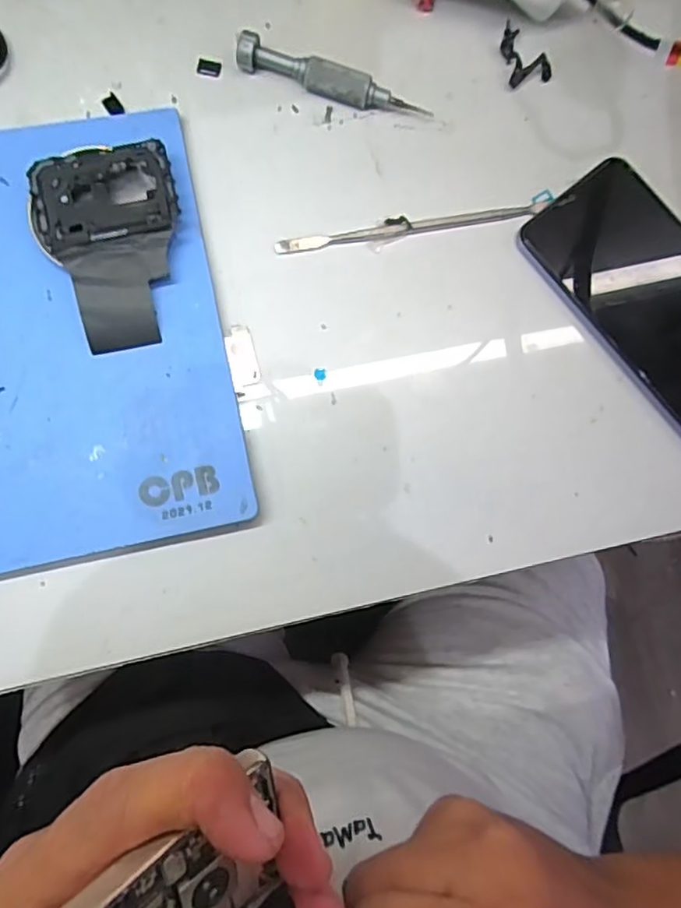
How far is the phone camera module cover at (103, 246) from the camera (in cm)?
29.6
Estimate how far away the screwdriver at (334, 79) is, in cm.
33.1
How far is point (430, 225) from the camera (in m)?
0.32
